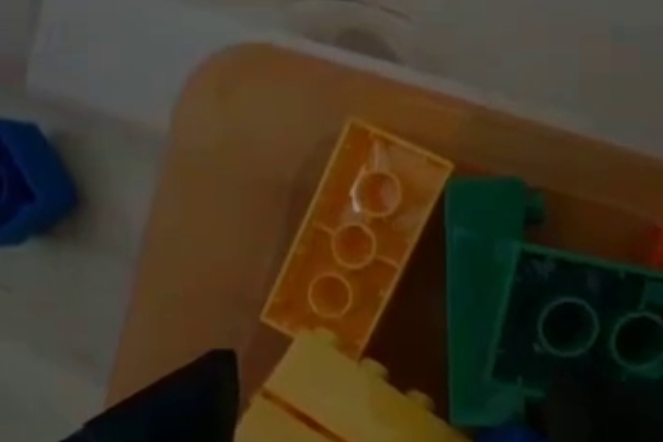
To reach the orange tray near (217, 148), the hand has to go left.
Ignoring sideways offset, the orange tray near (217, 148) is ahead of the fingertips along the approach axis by 4.4 in.
